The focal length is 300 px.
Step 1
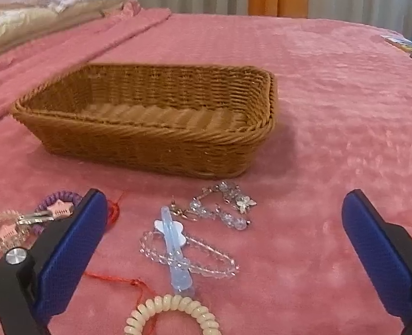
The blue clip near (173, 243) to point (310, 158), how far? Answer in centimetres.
Around 17.1 centimetres.
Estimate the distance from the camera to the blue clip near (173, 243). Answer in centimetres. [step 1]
Around 20.5 centimetres.
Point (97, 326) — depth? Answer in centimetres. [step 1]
Around 15.7 centimetres.
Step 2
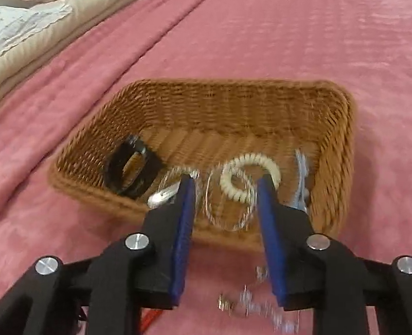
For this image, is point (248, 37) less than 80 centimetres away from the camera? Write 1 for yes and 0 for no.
1
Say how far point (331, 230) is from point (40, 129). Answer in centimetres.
Around 46.2 centimetres.
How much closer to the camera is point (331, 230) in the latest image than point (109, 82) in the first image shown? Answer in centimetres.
24.0 centimetres.
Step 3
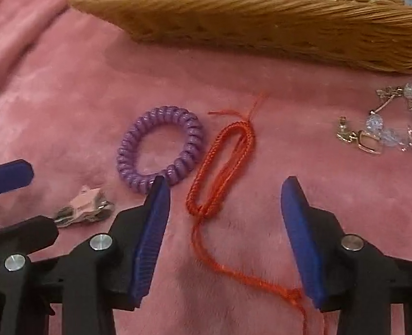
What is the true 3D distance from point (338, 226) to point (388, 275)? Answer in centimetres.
Around 2.6 centimetres.
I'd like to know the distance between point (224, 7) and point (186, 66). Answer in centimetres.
Around 6.8 centimetres.
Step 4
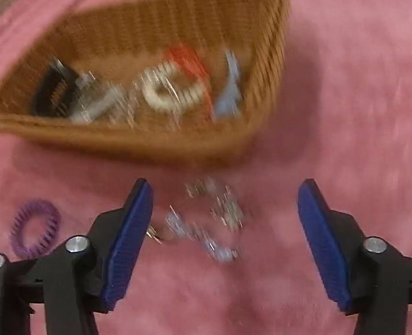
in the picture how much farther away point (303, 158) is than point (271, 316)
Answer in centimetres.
Around 4.6 centimetres.
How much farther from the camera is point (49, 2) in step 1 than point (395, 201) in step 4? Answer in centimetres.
60.0 centimetres.
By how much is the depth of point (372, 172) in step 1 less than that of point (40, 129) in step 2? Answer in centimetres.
17.9 centimetres.
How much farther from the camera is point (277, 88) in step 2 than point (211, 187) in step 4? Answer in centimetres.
9.9 centimetres.
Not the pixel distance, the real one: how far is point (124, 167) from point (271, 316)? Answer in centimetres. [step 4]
Around 15.0 centimetres.
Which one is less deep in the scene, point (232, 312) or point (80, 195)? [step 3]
Point (232, 312).
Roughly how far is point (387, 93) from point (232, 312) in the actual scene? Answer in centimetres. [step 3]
Around 13.9 centimetres.
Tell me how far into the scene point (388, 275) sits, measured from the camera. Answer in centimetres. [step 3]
Around 6.5 centimetres.
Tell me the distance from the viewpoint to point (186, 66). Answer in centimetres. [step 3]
Around 19.5 centimetres.
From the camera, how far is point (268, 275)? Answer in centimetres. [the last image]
Around 15.8 centimetres.
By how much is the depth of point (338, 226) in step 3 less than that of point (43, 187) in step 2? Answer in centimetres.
27.7 centimetres.
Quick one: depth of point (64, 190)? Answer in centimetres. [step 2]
Around 26.6 centimetres.
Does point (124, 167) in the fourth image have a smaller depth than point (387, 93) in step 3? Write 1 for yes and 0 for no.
0
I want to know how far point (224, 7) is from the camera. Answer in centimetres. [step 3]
Around 13.1 centimetres.
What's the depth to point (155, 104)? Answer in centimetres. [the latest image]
Around 22.7 centimetres.
